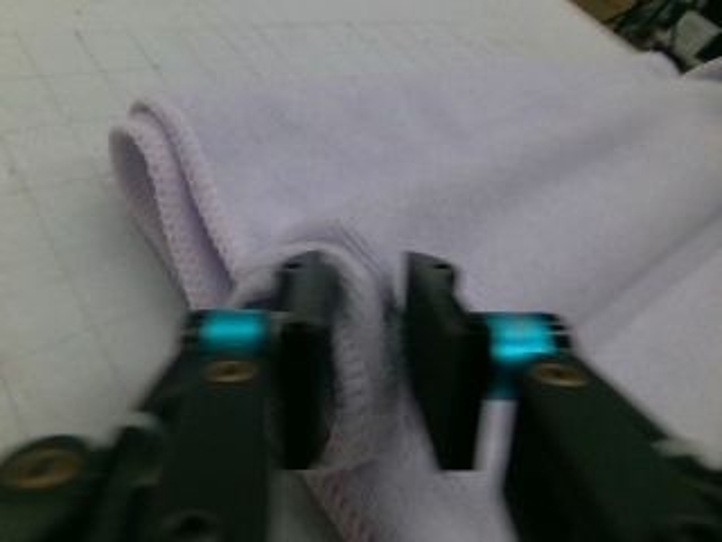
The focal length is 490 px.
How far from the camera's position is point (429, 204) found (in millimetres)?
155

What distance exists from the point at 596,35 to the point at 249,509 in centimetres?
47.7

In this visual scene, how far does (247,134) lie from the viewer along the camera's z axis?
15.2 cm

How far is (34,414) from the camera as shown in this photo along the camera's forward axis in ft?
0.31

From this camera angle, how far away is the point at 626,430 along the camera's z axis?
62 mm

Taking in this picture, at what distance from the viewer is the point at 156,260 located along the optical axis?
0.383 ft

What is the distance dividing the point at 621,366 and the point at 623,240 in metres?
0.05

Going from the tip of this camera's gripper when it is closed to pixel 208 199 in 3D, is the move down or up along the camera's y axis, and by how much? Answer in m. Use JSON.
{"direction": "up", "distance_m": 0.025}

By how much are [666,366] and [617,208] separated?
63mm

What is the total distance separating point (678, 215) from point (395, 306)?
0.579ft

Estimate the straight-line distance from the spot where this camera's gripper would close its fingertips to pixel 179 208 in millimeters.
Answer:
48

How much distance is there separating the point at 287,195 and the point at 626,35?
3.01 meters

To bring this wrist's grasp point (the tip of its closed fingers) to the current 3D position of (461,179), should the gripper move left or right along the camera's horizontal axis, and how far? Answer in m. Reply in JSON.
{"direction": "right", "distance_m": 0.035}

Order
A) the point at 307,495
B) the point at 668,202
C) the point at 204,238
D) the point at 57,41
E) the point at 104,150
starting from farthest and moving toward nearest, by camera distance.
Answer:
the point at 668,202 > the point at 57,41 > the point at 104,150 > the point at 204,238 > the point at 307,495

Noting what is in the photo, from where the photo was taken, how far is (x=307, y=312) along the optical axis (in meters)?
0.08

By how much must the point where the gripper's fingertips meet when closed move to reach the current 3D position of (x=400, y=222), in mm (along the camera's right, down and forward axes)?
(12, -21, 26)

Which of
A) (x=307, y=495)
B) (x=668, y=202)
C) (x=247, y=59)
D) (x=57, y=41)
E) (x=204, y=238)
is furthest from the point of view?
(x=668, y=202)

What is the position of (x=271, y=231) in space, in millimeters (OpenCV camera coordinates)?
(-24, -11, 129)

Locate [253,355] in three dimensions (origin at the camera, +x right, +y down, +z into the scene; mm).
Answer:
(-16, 13, 71)

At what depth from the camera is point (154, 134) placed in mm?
116

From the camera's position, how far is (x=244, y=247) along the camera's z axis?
0.12 meters

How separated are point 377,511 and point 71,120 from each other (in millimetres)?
141

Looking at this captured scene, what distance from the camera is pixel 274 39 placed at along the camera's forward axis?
221 mm

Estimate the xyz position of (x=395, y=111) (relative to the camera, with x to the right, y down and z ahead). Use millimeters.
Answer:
(14, -66, 206)

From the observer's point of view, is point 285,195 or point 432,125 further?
point 432,125

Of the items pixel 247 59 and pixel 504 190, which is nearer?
pixel 504 190
